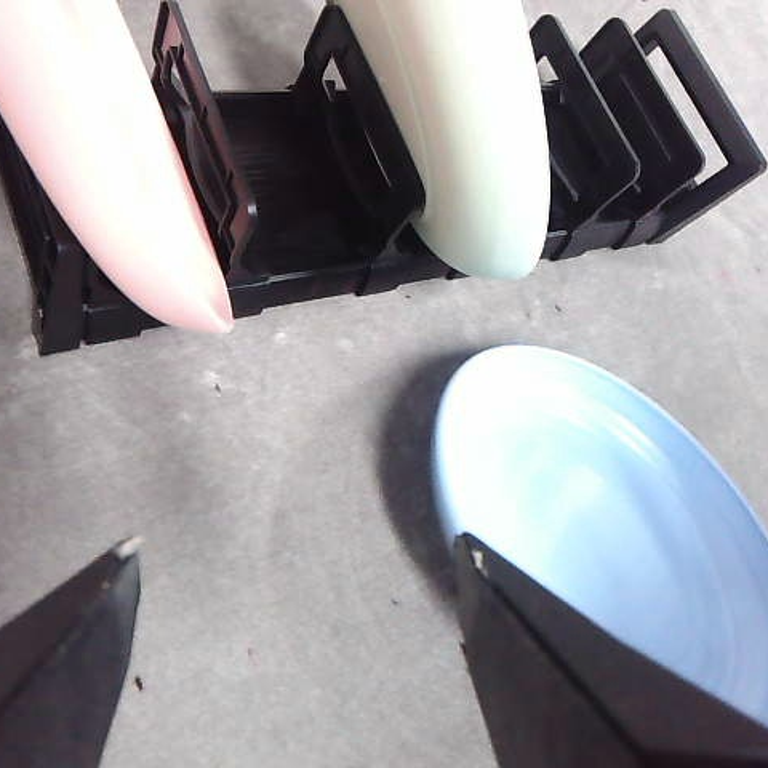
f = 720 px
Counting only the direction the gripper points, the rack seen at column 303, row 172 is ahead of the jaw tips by 28.8 cm.
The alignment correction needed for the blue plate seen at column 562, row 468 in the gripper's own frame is 13.6 cm to the right and 10.2 cm down.
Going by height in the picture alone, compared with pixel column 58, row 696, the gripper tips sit higher.
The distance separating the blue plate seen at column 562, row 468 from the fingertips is 29.1 cm.
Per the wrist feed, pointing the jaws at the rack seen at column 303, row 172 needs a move up.
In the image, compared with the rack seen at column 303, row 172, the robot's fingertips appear lower.
